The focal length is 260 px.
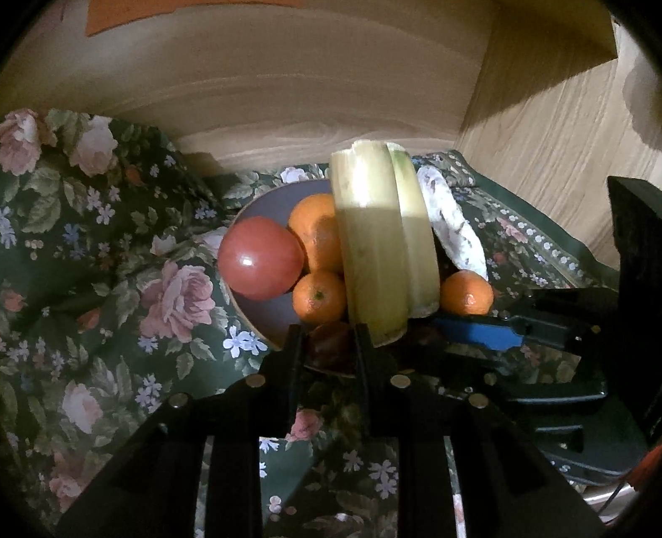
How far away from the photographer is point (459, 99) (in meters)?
0.315

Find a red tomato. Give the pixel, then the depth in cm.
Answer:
(260, 258), 13.0 cm

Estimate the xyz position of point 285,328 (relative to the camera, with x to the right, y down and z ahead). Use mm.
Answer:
(-26, 35, 145)

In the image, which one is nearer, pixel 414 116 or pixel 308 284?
pixel 308 284

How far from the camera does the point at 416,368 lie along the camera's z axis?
0.420 ft

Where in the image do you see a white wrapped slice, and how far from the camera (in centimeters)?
[451, 230], 15.7 centimeters

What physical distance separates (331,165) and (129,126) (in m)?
0.158

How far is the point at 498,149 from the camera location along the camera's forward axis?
31.8 cm

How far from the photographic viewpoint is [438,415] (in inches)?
2.36

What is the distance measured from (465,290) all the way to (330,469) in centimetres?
13.0

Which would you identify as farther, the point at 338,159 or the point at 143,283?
the point at 143,283

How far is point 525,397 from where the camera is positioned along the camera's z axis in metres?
0.075

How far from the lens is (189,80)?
160mm

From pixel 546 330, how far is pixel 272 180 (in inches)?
10.40

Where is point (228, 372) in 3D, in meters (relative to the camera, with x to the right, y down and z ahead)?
(-0.060, 0.060, 0.133)

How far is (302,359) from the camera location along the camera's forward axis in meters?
0.104

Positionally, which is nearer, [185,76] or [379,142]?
[379,142]

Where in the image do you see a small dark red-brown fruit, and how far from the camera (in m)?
[330,341], 0.112 m

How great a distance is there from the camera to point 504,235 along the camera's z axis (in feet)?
0.922

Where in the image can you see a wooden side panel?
[539, 135]

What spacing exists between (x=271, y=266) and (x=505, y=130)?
0.406 meters

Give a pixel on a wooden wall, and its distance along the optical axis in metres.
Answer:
(287, 101), 0.227 metres

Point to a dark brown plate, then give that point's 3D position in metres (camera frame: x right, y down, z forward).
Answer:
[267, 314], at (-0.037, 0.027, 0.148)
